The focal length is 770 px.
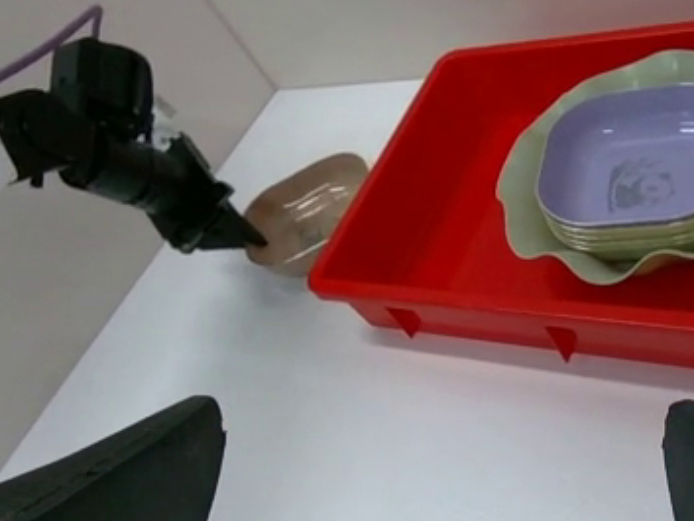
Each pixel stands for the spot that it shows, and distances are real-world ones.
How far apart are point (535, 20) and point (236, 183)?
0.41 m

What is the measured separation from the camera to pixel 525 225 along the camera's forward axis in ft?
1.86

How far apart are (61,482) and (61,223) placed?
0.83 m

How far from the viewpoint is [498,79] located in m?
0.73

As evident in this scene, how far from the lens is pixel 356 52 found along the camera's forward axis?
36.41 inches

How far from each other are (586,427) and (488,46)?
1.273 feet

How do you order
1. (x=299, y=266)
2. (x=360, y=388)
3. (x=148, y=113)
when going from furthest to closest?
(x=299, y=266), (x=148, y=113), (x=360, y=388)

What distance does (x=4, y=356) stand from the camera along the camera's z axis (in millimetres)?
851

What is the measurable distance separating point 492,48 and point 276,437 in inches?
15.83

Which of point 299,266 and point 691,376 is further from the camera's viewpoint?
point 299,266

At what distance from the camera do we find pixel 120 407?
80.5 centimetres

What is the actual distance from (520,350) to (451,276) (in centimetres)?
11.3

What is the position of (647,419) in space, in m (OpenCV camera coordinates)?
(0.197, 0.104, 0.479)

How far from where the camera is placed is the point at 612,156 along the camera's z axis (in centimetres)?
59.4

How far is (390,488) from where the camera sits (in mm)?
558

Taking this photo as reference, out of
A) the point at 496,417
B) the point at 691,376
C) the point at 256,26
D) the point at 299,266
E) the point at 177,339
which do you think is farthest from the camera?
the point at 256,26

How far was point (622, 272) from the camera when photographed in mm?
515

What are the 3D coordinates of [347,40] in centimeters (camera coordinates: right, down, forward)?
(0.3, -25.2, 91.7)

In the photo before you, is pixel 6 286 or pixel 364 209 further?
pixel 6 286

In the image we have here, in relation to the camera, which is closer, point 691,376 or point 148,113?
point 691,376

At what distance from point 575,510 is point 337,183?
44.8 cm

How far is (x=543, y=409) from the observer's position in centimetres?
52.8

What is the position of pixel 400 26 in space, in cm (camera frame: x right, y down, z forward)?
(5.9, -25.1, 85.0)
